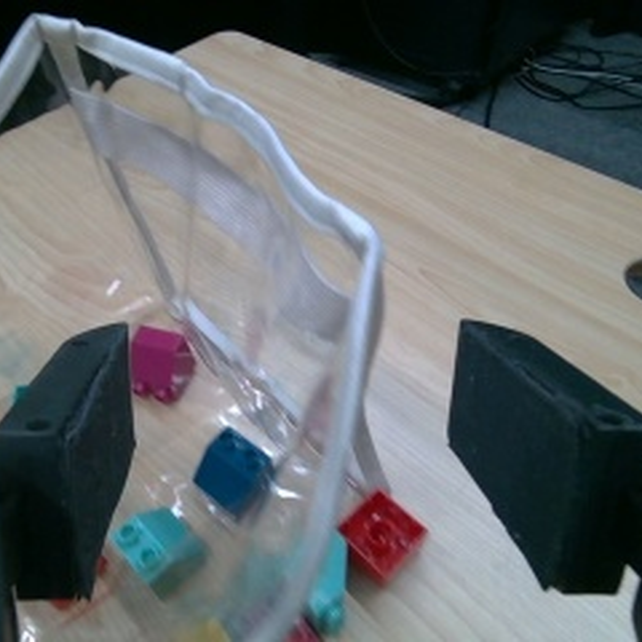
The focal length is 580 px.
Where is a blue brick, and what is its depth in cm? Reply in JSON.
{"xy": [234, 474], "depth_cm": 29.4}
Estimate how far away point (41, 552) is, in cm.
7.1
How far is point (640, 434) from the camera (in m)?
0.065
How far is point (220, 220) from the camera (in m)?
0.255
